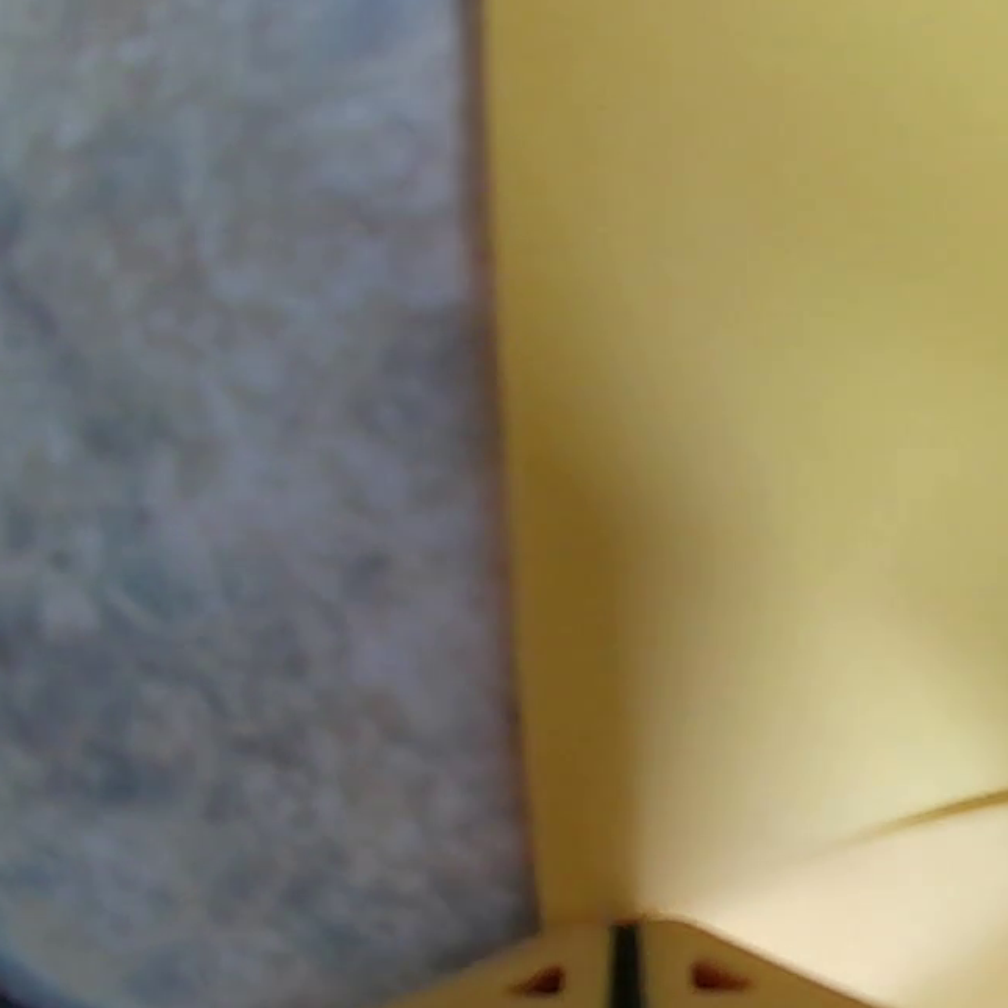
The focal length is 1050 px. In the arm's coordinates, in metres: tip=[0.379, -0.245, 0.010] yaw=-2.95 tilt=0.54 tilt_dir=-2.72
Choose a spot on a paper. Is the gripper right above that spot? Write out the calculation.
Paper: pixel (933, 182)
Going straight down, the gripper lands at: (568, 918)
Offset right in the picture ~ 0.028 m
Offset up in the picture ~ 0.068 m
Picture right, in the arm's axes = (cos(yaw), sin(yaw)) = (cos(-2.95), sin(-2.95)) = (-0.982, -0.190)
Picture up, in the arm's axes = (-sin(yaw), cos(yaw)) = (0.190, -0.982)
Move = offset right * picture right + offset up * picture up = 0.028 * (-0.982, -0.190) + 0.068 * (0.190, -0.982) = (-0.015, -0.072) m
Target = tip + move = (0.379, -0.245) + (-0.015, -0.072) = (0.364, -0.317) m
Length of the move = sqrt((-0.015)**2 + (-0.072)**2) = 0.074 m
Lined up (within 0.02 m)? 0.074 >= 0.02, so no
